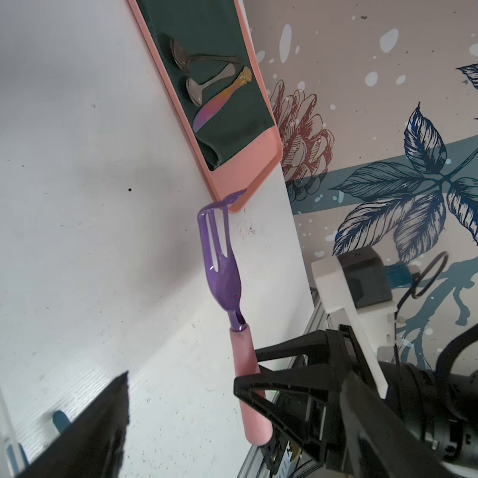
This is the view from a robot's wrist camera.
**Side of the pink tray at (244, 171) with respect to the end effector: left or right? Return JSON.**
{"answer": "right"}

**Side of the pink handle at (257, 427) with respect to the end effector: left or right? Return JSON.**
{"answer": "right"}

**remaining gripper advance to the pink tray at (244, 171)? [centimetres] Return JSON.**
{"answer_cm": 40.8}

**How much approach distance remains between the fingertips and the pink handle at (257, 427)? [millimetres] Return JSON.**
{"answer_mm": 58}

